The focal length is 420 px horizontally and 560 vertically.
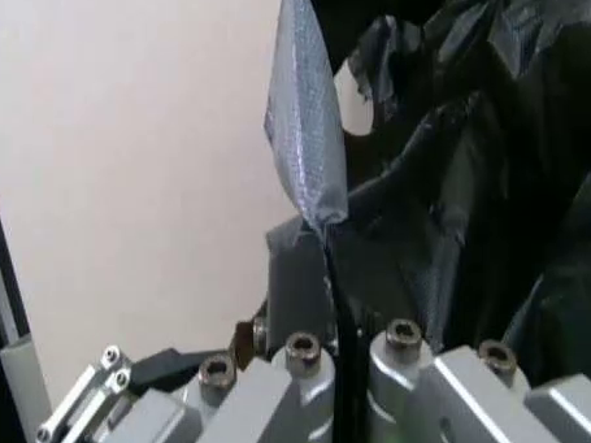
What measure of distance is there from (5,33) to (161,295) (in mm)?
348

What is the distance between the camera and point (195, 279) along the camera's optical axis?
0.466m

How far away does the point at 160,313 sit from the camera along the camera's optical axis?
0.496 m

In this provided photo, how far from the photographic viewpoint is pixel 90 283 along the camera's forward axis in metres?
0.544

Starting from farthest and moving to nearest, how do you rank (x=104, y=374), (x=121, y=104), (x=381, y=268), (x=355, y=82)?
1. (x=121, y=104)
2. (x=355, y=82)
3. (x=104, y=374)
4. (x=381, y=268)

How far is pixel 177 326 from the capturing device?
487 millimetres

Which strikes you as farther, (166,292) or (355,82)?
(166,292)

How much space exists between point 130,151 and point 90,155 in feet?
0.229

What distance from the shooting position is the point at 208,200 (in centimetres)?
44.6

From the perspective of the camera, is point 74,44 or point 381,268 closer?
point 381,268

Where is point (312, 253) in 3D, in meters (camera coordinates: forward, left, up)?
(0.117, -0.004, -0.007)

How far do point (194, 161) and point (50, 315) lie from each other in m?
0.324

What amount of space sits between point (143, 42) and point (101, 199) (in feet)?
0.518

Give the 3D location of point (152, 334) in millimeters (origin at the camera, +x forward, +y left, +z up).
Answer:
(507, 176, -104)

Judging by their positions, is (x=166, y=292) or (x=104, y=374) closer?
(x=104, y=374)

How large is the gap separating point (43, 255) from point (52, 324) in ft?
0.252

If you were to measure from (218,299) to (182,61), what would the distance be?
19.2cm

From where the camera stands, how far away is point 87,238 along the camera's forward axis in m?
0.535

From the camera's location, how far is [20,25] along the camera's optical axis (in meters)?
0.533

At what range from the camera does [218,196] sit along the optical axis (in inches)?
17.28

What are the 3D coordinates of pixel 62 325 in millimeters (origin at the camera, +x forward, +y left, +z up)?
(581, 331, -111)

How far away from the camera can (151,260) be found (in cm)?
49.1

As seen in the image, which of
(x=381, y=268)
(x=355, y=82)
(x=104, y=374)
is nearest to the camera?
(x=381, y=268)
